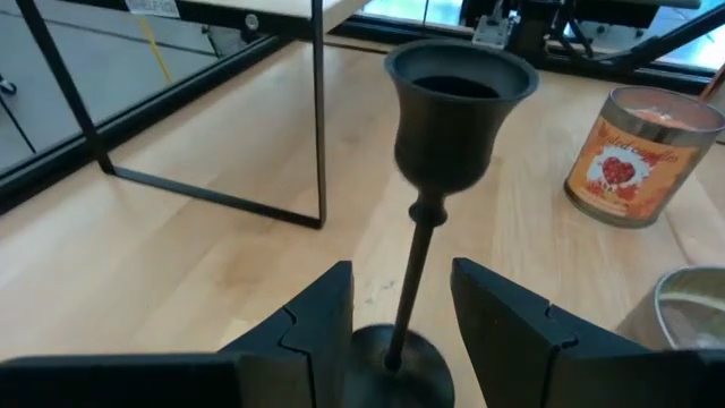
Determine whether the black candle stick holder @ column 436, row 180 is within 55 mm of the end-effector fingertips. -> yes
